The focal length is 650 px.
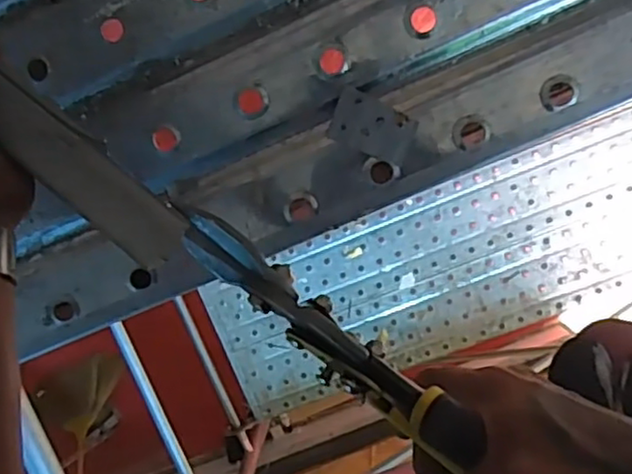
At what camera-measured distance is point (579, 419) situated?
279 mm

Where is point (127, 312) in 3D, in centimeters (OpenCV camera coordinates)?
(-11.4, 4.6, 38.8)

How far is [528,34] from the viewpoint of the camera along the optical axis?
1.180 feet

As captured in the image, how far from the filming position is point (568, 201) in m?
1.67

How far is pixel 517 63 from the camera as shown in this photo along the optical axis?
357mm

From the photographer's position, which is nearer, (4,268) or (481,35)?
(4,268)

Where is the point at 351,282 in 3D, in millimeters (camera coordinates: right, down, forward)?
(94, 121, 1719)

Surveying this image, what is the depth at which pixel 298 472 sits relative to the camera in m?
2.69

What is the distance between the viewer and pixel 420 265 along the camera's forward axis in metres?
1.71

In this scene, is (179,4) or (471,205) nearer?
(179,4)

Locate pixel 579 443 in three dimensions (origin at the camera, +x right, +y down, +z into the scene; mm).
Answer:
(105, 82, 265)

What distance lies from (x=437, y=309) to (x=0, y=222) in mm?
1572

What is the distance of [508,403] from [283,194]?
0.546ft

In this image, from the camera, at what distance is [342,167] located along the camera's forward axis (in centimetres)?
37.0

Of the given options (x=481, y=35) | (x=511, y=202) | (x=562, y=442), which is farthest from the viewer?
(x=511, y=202)

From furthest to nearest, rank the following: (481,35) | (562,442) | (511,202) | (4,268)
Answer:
(511,202), (481,35), (562,442), (4,268)

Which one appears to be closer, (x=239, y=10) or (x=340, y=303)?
(x=239, y=10)

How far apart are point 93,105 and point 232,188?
0.10 meters

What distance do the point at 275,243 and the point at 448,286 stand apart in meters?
1.39

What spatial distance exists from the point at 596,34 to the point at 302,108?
0.16m

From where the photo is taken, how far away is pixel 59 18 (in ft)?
1.22

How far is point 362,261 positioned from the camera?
1.71 meters

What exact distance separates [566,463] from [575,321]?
1.55m
